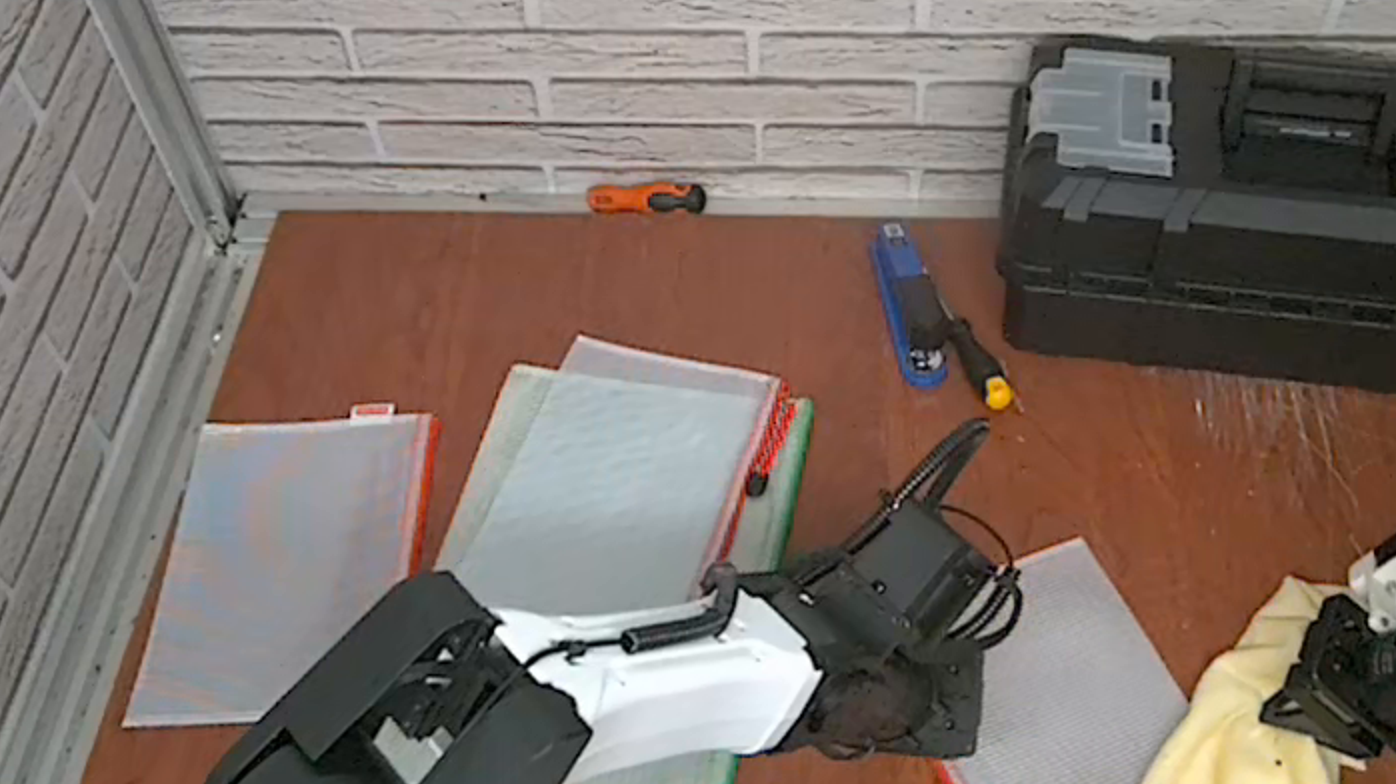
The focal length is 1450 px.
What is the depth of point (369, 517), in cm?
101.1
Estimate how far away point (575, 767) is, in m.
0.500
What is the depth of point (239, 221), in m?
1.253
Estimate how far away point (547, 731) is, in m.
0.493
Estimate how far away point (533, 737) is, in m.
0.491
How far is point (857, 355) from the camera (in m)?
1.137
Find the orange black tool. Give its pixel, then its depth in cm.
(601, 199), 123.7 cm
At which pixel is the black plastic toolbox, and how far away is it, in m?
(1175, 203), 1.003 m
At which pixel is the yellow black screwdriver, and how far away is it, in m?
(995, 385), 1.093 m
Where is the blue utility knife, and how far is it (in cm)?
(915, 303), 115.8 cm
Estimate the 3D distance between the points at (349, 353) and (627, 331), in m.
0.219
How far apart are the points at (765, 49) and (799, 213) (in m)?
0.159
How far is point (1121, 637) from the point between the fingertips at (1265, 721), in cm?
11.1
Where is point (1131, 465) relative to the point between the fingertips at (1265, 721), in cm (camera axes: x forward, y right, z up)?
15.4, -5.4, 15.1
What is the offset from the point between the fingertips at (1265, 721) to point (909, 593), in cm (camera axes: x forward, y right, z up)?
-18.5, -23.6, 11.2
